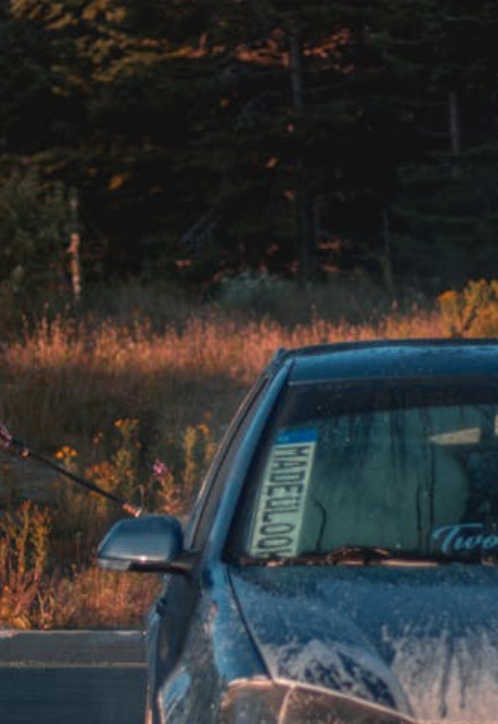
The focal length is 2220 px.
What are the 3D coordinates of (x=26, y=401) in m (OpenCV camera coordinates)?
(-1.80, 0.32, 17.88)

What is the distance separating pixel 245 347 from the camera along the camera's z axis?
832 inches

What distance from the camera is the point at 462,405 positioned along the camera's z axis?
18.4 ft

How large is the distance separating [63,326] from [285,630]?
54.4 feet

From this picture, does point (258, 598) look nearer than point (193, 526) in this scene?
Yes

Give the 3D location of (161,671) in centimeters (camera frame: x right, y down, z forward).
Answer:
(-20, 72, 514)

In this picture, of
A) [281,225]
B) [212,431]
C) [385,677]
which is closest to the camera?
[385,677]

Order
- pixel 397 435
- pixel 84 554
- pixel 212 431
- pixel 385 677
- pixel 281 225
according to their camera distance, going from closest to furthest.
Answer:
pixel 385 677, pixel 397 435, pixel 84 554, pixel 212 431, pixel 281 225

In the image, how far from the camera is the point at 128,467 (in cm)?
1569

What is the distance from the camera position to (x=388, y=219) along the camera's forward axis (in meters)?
45.8

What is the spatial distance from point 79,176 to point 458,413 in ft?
142

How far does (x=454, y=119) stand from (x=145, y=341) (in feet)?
78.5

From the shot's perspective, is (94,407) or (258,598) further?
(94,407)

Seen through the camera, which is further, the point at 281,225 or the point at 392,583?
the point at 281,225

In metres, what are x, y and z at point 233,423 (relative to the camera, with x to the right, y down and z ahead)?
(-0.04, 0.17, 6.17)

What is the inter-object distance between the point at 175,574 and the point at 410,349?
0.96 meters

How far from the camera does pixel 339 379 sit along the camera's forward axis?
18.8 feet

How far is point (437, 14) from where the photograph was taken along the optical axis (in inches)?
1687

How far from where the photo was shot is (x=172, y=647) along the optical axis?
504 cm

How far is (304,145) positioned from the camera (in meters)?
44.6

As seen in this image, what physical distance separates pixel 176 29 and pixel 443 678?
43.2 metres

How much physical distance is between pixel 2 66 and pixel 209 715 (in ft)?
149

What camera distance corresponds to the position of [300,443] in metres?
5.47
